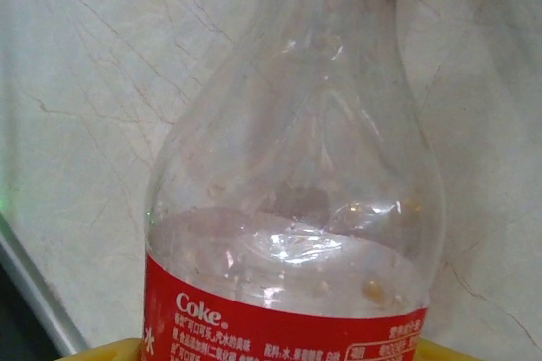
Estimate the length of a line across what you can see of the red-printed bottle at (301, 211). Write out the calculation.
Physical size ≈ 9.4 cm
Edge pixels: (148, 205), (442, 217)
Apparent size = √((442 − 148)² + (217 − 205)²) = 294 px
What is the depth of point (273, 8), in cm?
11.1
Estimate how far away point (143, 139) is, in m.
0.136
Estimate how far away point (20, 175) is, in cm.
16.3
